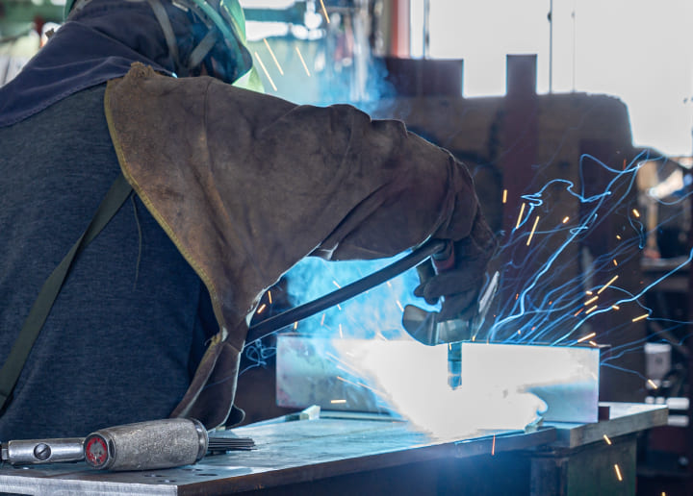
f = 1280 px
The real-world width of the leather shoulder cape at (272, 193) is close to 46 cm.
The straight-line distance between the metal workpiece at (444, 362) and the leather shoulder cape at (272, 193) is 57 cm.
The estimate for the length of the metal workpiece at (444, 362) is 52 cm.
